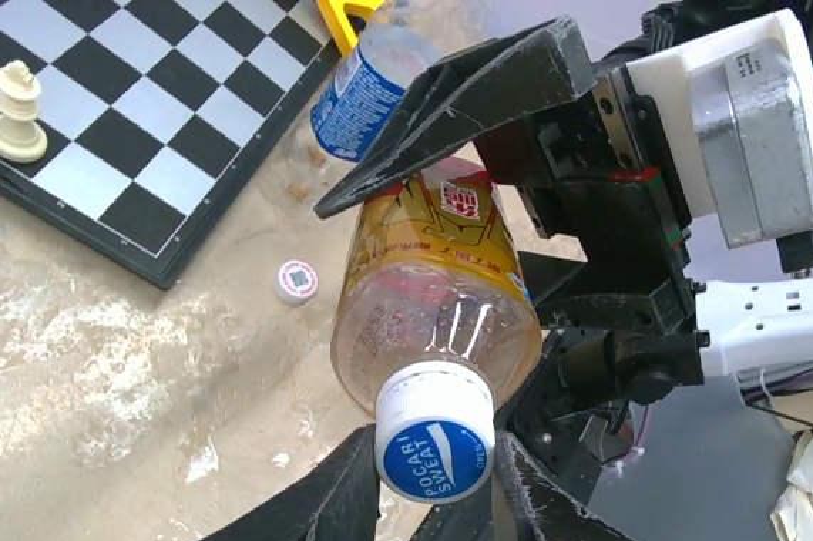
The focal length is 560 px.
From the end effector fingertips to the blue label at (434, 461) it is 16mm.
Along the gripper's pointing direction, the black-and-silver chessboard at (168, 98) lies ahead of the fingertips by 282mm.
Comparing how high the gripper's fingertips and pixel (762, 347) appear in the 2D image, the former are lower.
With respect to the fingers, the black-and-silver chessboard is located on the left.
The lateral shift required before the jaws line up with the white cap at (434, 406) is 1mm to the right.
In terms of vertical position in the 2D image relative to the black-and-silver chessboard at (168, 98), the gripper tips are further down.
